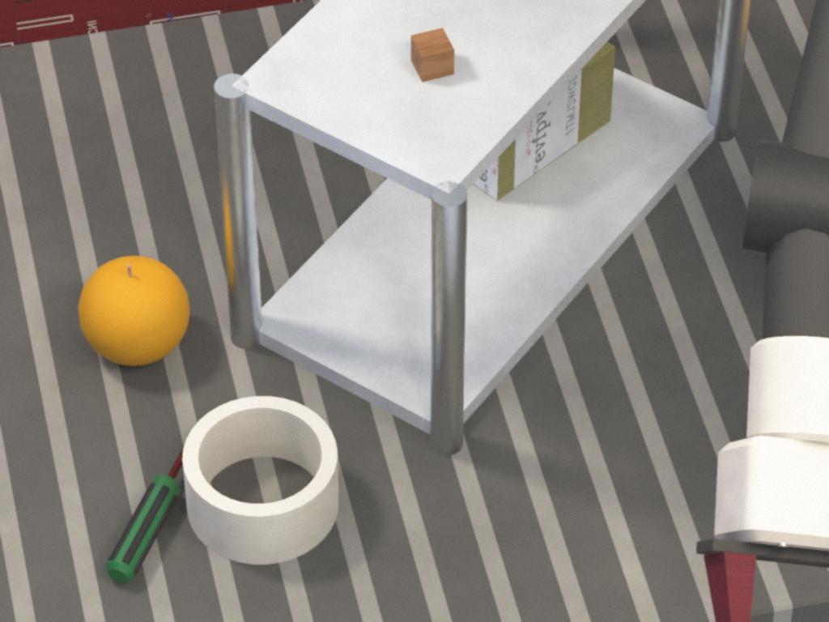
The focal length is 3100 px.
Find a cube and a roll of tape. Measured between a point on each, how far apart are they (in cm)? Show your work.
Cube: at (432, 54), depth ≈ 184.4 cm
Roll of tape: at (255, 438), depth ≈ 194.4 cm
Gap in the image plane ≈ 25.8 cm
Depth gap = 194.4 − 184.4 = 10.0 cm
Total distance = √(gap in the image plane² + depth gap²) = √(25.8² + 10.0²) = 27.7 cm
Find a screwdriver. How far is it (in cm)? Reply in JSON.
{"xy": [144, 526], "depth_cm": 189.7}
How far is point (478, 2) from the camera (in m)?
1.904
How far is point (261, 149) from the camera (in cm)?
214.1
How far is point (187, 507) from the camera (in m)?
1.917
